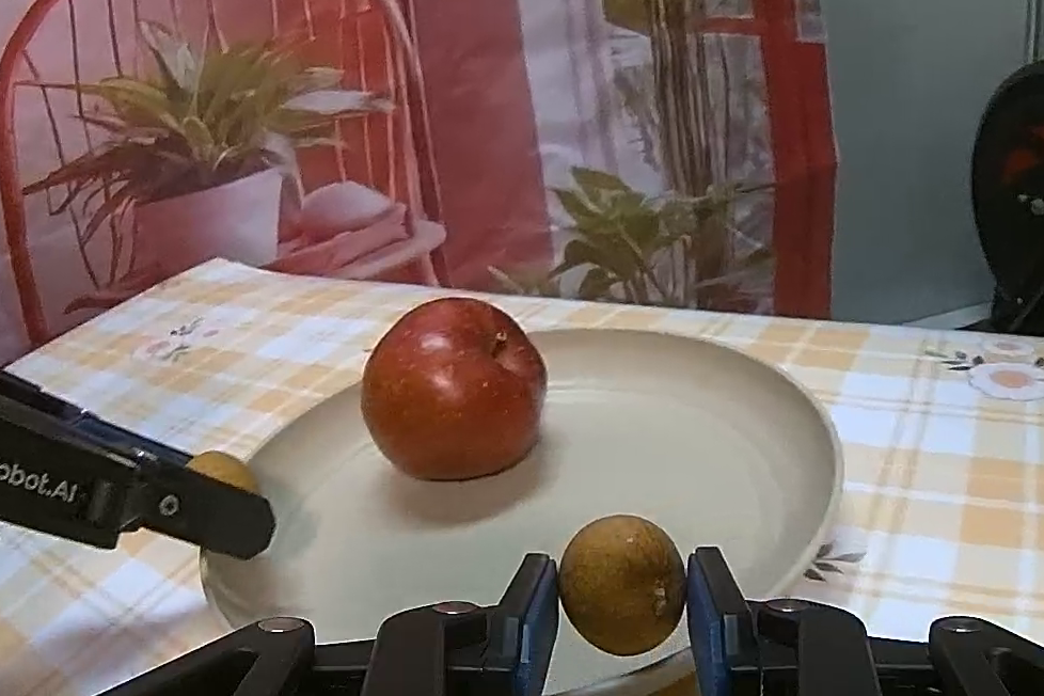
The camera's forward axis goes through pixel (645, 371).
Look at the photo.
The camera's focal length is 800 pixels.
1. Determine the 3D coordinates of the apple in the camera frame, defined as x right, y down, z forward, and express them in metres.
(-0.052, -0.001, 0.246)
